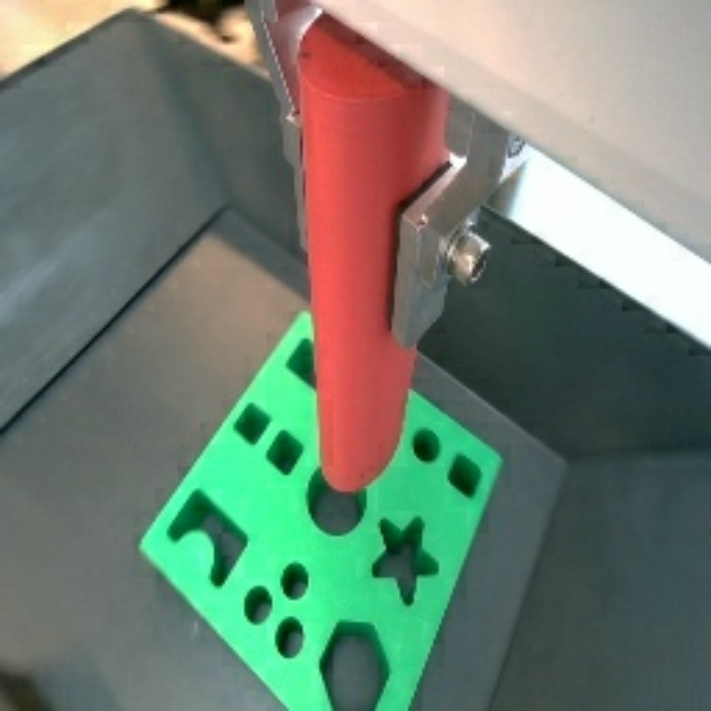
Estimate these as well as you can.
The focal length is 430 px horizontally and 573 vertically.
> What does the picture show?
A gripper holds a red, rounded peg over a green board with variously shaped holes, inside a dark grey bin.
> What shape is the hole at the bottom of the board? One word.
Hexagon
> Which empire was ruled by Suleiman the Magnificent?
The Ottoman Empire
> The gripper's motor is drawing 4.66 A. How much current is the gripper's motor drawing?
The gripper's motor is drawing 4.66 A.
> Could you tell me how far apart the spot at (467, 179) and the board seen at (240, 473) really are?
About 32.1 cm.
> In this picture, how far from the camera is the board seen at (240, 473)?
About 38.7 cm.
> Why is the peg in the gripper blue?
It's red, not blue.
